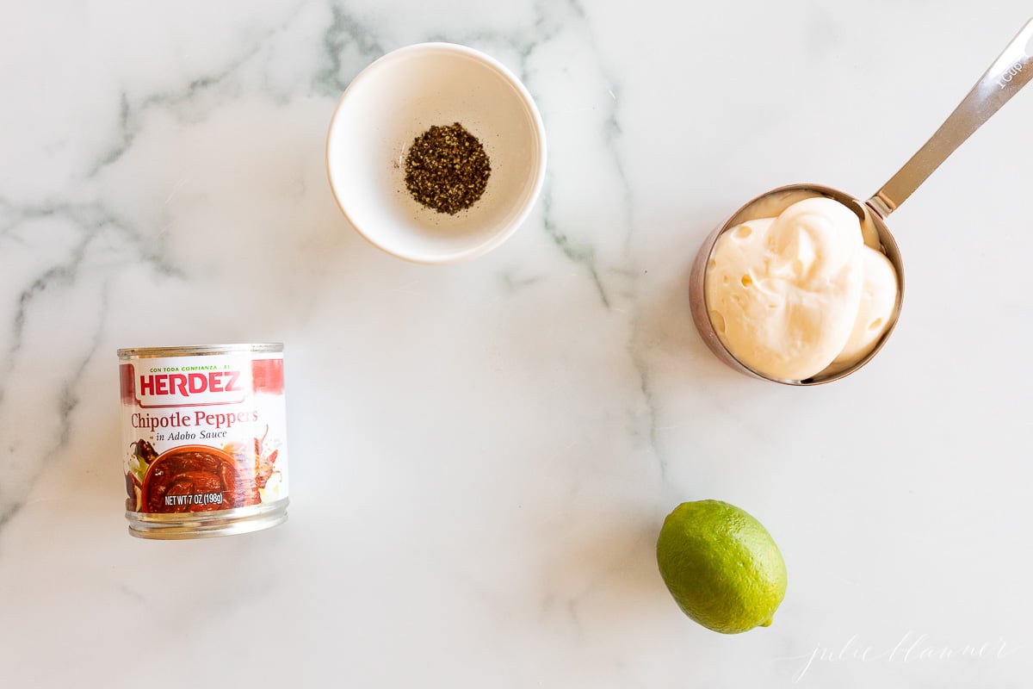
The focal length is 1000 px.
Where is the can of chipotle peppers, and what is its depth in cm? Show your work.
Location: (202, 439)
Endpoints: (201, 536), (205, 346)
Span in the image = √((205 − 201)² + (536 − 346)²) = 190 px
Real span ≈ 7.6 cm
Depth = focal length × real span ÷ span in the image = 1000 × 7.6 ÷ 190 = 40.0 cm
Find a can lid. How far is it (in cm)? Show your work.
Location: (198, 350)
Endpoints: (118, 352), (281, 346)
Span in the image = √((281 − 118)² + (352 − 346)²) = 163 px
Real span ≈ 6.5 cm
Depth = focal length × real span ÷ span in the image = 1000 × 6.5 ÷ 163 = 39.9 cm
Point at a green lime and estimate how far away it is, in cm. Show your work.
Location: (721, 566)
Endpoints: (675, 508), (770, 623)
Span in the image = √((770 − 675)² + (623 − 508)²) = 149 px
Real span ≈ 6.1 cm
Depth = focal length × real span ÷ span in the image = 1000 × 6.1 ÷ 149 = 40.9 cm
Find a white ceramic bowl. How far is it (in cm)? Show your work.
Location: (411, 114)
Endpoints: (360, 232), (508, 71)
Span in the image = √((508 − 360)² + (232 − 71)²) = 219 px
Real span ≈ 9.6 cm
Depth = focal length × real span ÷ span in the image = 1000 × 9.6 ÷ 219 = 43.8 cm
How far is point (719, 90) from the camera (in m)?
0.459
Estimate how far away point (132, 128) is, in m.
0.458
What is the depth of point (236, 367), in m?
0.404
